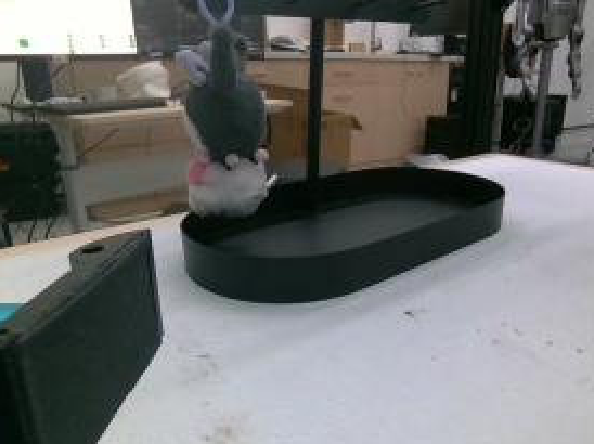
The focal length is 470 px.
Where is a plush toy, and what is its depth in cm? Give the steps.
Location: (226, 105)
Opposite edges: (215, 24), (232, 214)
Apparent span = sqrt((232 - 215)^2 + (214 - 24)^2) = 191 px
Actual span: about 12.6 cm
Distance = focal length * actual span / apparent span = 470 * 12.6 / 191 = 31.0 cm
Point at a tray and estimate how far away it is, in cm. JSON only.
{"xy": [343, 230], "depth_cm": 39.6}
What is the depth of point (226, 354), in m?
0.224
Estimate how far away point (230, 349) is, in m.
0.228
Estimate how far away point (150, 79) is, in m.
1.706
